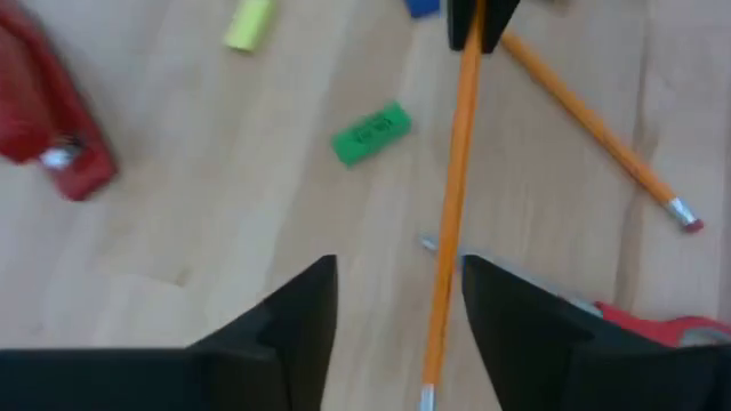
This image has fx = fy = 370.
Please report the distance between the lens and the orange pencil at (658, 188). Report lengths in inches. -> Approx. 7.7 in.
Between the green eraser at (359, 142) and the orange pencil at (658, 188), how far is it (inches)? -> Approx. 6.6 in.
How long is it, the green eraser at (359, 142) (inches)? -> Approx. 1.9 in.
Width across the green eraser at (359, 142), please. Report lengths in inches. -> Approx. 0.9 in.
